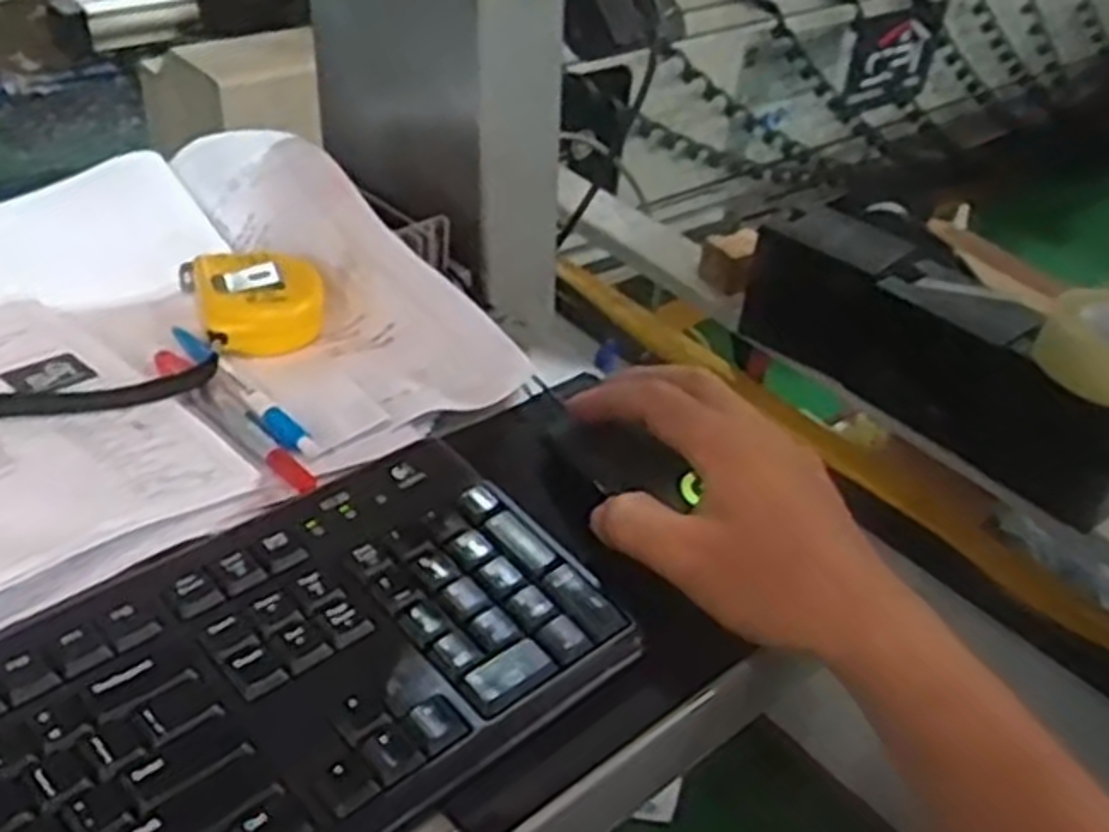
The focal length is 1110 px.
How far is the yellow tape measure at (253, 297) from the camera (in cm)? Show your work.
Edge pixels: (184, 288), (326, 288)
Actual span parallel to the image plane ≈ 7.5 cm
Apparent span = 326 - 184 = 142 px
Distance from the camera = focal length * actual span / apparent span = 1110 * 7.5 / 142 = 58.6 cm
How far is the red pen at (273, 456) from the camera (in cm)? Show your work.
Edge pixels: (161, 350), (317, 486)
Actual span parallel to the image plane ≈ 9.5 cm
Apparent span = sqrt((317 - 161)^2 + (486 - 350)^2) = 207 px
Distance from the camera = focal length * actual span / apparent span = 1110 * 9.5 / 207 = 50.9 cm
